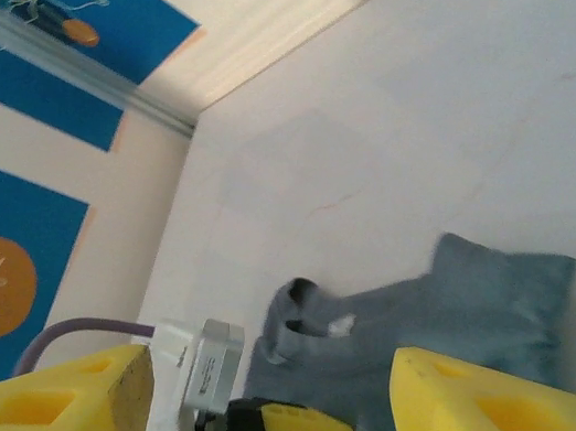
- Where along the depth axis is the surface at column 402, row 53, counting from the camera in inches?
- 18.3 inches
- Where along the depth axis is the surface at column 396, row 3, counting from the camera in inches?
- 19.9 inches
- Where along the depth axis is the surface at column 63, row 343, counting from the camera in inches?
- 27.8 inches
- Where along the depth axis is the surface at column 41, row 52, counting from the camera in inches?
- 29.1 inches
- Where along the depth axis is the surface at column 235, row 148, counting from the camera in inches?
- 27.2 inches
